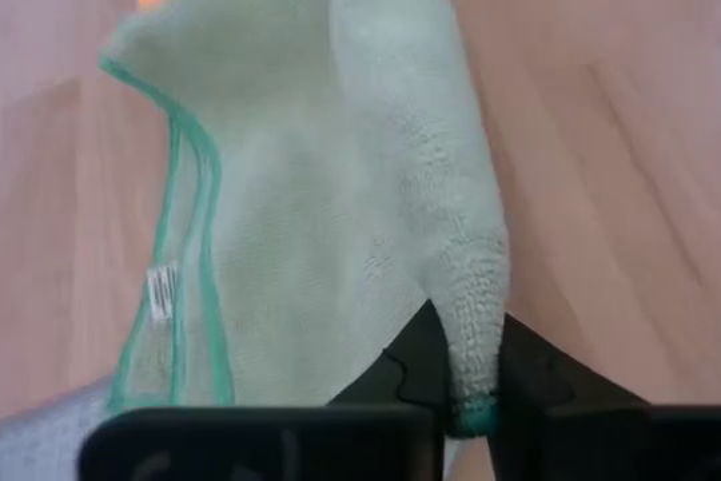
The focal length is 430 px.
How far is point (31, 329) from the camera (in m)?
0.193
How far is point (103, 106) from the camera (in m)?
0.236
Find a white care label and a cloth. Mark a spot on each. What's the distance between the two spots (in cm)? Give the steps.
White care label: pixel (163, 273), depth ≈ 19.1 cm
Cloth: pixel (331, 225), depth ≈ 18.2 cm
Offset in the image plane ≈ 8.0 cm
Depth offset = 19.1 − 18.2 = 0.9 cm
Total distance = √(offset in the image plane² + depth offset²) = √(8.0² + 0.9²) = 8.1 cm
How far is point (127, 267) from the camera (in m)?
0.198
